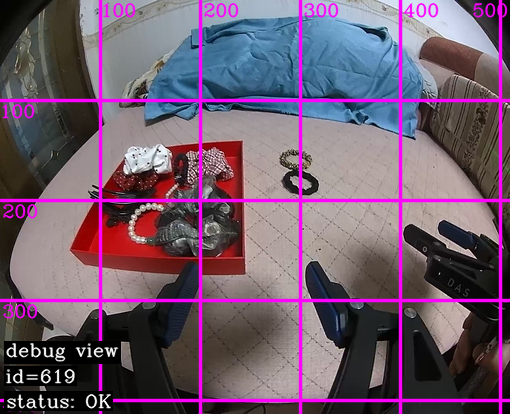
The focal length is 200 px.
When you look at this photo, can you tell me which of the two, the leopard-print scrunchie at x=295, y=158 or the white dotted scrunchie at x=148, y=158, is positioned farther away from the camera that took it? leopard-print scrunchie
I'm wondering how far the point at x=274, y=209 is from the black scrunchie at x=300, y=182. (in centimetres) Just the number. 7.7
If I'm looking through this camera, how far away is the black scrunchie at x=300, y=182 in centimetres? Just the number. 30.9
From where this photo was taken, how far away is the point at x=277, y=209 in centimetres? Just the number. 26.8
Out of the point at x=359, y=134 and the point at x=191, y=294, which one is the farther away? point at x=359, y=134
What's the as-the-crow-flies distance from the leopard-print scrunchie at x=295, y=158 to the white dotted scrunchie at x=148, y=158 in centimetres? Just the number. 25.9
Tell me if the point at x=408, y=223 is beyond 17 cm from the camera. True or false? true
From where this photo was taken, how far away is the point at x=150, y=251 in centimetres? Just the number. 21.3
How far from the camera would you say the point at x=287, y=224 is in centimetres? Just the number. 24.9
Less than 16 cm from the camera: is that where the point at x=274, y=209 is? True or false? false
